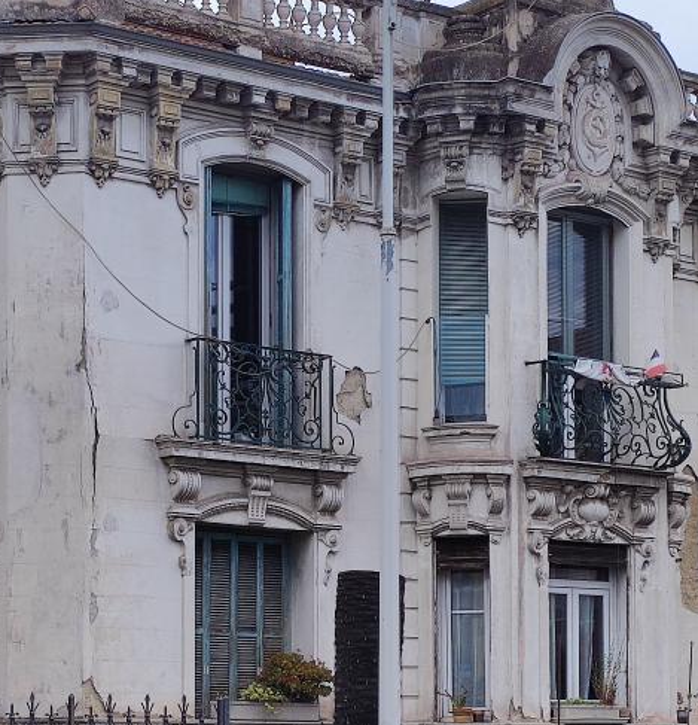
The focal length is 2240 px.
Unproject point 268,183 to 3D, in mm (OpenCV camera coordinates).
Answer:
(-848, -1883, 23589)

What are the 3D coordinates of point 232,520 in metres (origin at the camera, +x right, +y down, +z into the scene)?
(-1.16, 1.58, 22.31)

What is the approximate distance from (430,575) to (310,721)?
224 centimetres

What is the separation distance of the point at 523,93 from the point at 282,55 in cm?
266

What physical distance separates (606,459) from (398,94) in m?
4.58

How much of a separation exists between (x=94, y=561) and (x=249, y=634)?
7.68 ft

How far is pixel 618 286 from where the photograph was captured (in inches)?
1012

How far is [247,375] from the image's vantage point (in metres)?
22.7

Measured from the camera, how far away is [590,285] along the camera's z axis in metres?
25.7

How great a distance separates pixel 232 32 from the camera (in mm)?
22939

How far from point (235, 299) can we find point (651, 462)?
5204 millimetres

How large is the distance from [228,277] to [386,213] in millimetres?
5373

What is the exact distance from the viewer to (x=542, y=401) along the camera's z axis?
2412cm

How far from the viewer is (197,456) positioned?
21.8 metres

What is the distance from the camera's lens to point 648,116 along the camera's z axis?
25673 mm

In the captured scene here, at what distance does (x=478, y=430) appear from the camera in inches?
935

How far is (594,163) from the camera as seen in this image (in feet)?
82.7

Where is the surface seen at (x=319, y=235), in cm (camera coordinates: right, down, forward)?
(-31, -133, 2350)
